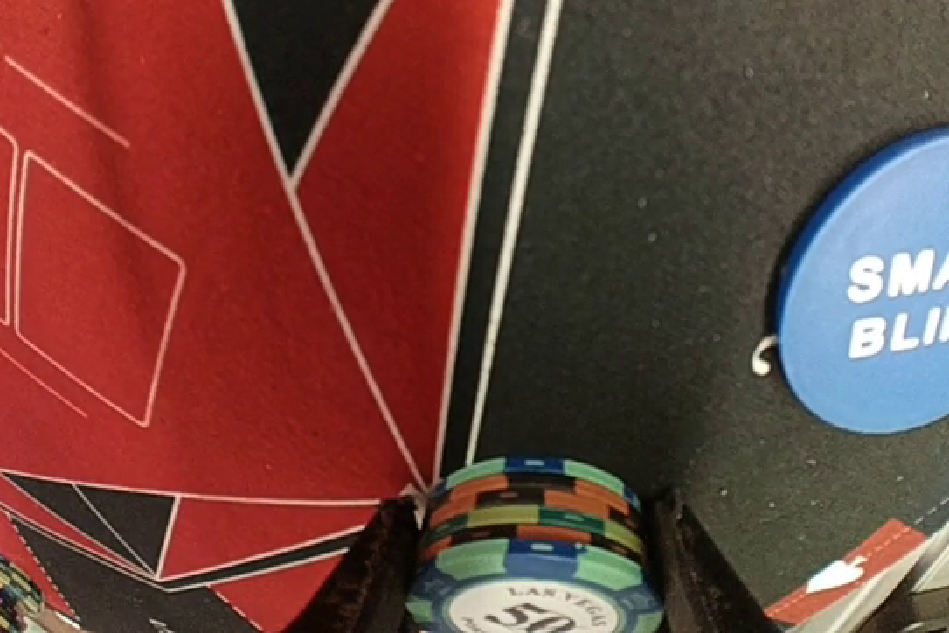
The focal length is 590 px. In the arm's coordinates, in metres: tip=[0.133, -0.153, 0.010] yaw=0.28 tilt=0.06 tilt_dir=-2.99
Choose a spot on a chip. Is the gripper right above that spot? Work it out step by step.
Chip: at (495, 584)
Spot straight below the gripper: (534, 531)
Offset right in the picture ≈ -0.004 m
Offset up in the picture ≈ 0.011 m (measured parallel to the ground, though from here the point appears below the landing spot)
Picture right, in the arm's axes = (cos(yaw), sin(yaw)) = (cos(0.28), sin(0.28)) = (0.961, 0.276)
Picture up, in the arm's axes = (-sin(yaw), cos(yaw)) = (-0.276, 0.961)
Move = offset right * picture right + offset up * picture up = -0.004 * (0.961, 0.276) + 0.011 * (-0.276, 0.961) = (-0.007, 0.009) m
Goal = tip + move = (0.133, -0.153) + (-0.007, 0.009) = (0.126, -0.144) m
Length of the move = sqrt((-0.007)^2 + 0.009^2) = 0.011 m
Lined up (within 0.02 m)? 0.011 < 0.02, so yes
